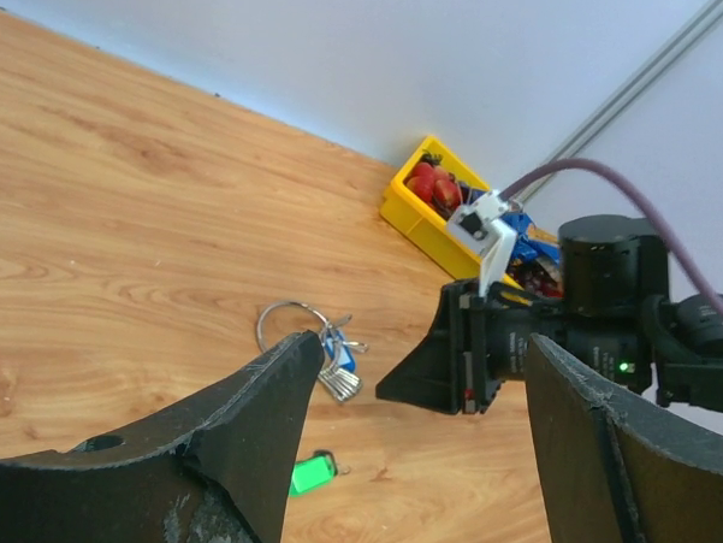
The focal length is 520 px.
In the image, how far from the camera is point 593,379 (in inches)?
4.06

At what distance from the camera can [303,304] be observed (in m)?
0.539

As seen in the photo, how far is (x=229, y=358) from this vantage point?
44.5cm

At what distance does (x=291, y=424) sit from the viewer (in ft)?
0.416

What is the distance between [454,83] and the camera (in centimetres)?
81.5

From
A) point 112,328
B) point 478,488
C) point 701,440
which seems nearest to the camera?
point 701,440

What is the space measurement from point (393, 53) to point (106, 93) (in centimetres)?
37.8

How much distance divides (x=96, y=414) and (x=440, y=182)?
1.768ft

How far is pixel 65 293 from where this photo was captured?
1.321ft

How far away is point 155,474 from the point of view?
0.207ft

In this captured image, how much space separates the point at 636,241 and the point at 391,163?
639 mm

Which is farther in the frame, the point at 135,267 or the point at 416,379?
the point at 135,267

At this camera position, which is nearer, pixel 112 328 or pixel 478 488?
pixel 112 328

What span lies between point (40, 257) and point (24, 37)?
0.280 meters

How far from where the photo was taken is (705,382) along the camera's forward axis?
0.958 feet

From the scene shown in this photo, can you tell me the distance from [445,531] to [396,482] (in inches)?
2.49

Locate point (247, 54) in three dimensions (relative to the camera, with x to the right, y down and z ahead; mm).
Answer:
(-145, -279, 695)

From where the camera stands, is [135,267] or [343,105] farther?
[343,105]

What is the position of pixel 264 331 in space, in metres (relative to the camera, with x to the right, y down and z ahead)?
(-0.087, 0.055, 0.486)

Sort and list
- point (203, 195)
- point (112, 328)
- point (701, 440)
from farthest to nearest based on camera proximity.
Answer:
point (203, 195) → point (112, 328) → point (701, 440)

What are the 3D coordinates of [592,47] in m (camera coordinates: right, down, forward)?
(0.383, -0.373, 0.829)

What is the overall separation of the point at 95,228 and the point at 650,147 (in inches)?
33.99

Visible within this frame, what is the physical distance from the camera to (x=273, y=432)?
11.1 centimetres
